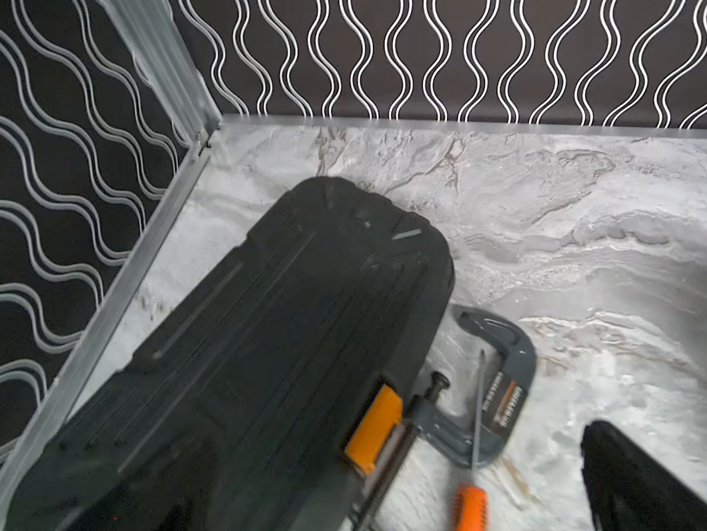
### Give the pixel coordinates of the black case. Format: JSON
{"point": [247, 350]}

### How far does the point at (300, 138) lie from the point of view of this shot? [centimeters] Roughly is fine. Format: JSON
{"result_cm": 43}

